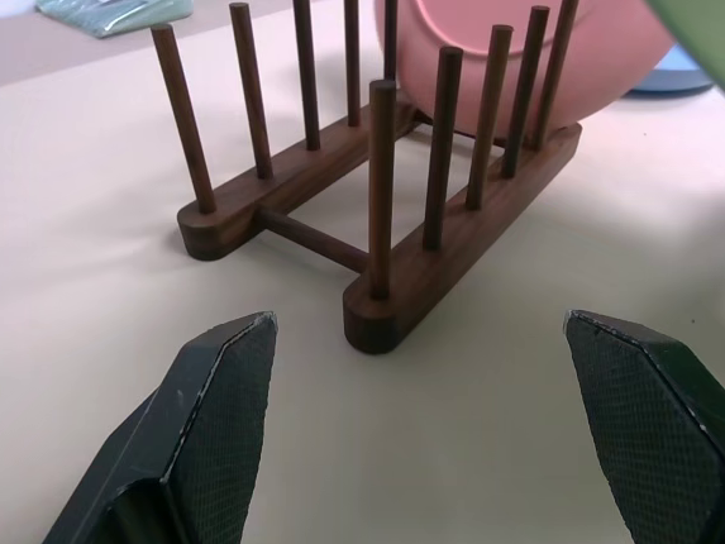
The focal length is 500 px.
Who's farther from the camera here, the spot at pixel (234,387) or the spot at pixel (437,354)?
spot at pixel (437,354)
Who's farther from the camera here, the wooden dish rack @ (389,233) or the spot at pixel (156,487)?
wooden dish rack @ (389,233)
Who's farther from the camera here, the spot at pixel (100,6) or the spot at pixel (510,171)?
spot at pixel (100,6)
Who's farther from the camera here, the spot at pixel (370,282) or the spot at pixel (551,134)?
spot at pixel (551,134)
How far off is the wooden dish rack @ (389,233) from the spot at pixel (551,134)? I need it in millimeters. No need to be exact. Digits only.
159
